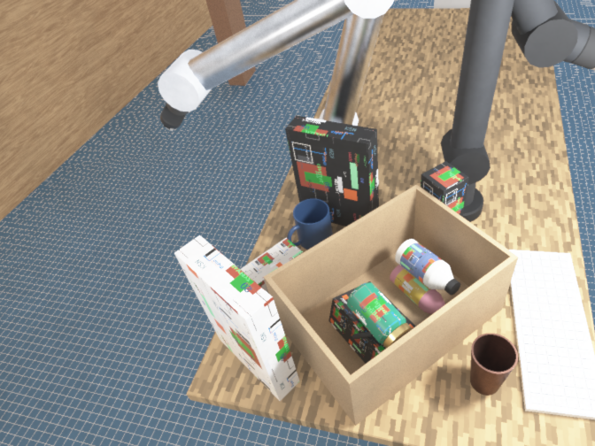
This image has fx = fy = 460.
Question: Which is farther out, the bottle at <417, 290> or the mug at <310, 215>?
Answer: the mug

Question: Check whether the distance from the camera to the box at <240, 315> exceeds 90 centimetres.
Answer: no

Question: Report the depth value at the point at <346, 206>. (in cm)
Answer: 108.7 centimetres

Question: Please tell me the depth of the jar at <377, 314> as seen from the camera. (in cm)
Answer: 77.7 centimetres

Question: The point at <444, 16> or the point at <543, 321>, which one's closer?
Answer: the point at <543, 321>

Question: Please give distance of the mug at <310, 215> from the point at <567, 370>. (in cm)
Answer: 62.7 centimetres

Question: How much further from the camera does the point at <384, 224> appear to be than the point at <567, 370> (cm)?
Answer: 16.5 centimetres

Question: Estimate depth: the point at <392, 191>. (in cm)
Answer: 120.4 centimetres

